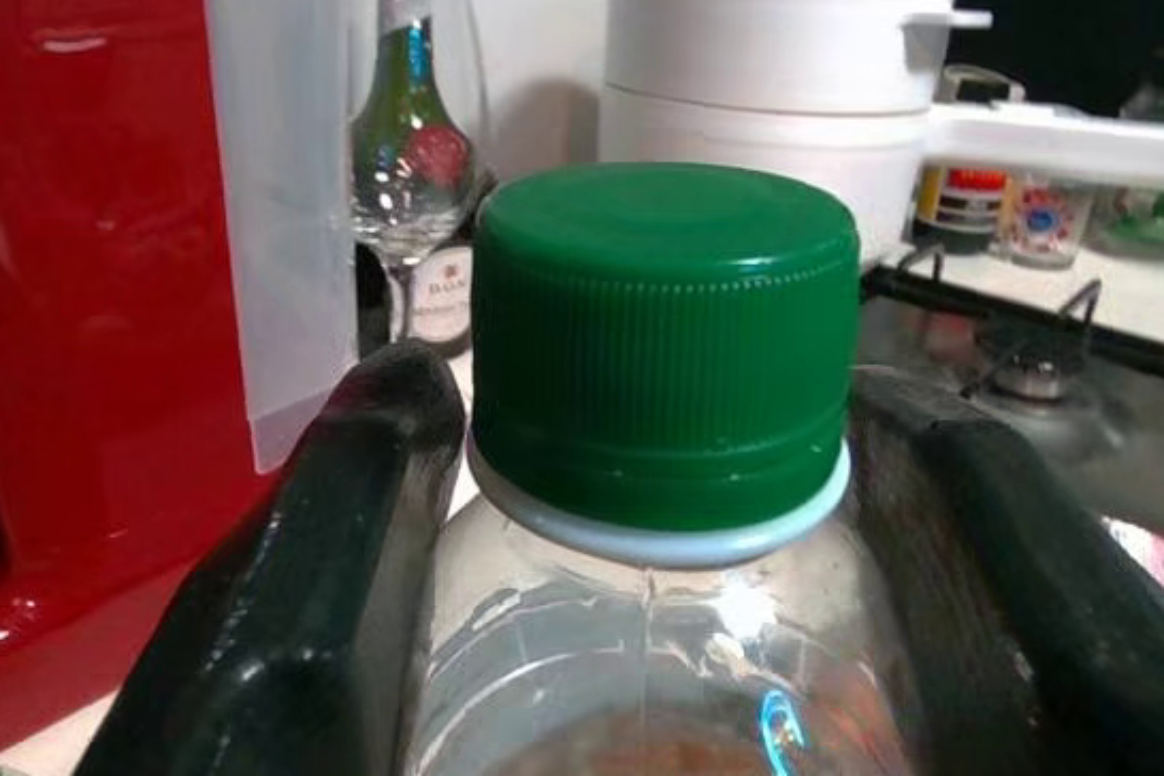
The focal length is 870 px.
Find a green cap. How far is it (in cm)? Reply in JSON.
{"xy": [661, 340], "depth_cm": 6.0}
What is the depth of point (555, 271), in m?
0.06
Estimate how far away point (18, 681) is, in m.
0.22
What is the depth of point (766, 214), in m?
0.07
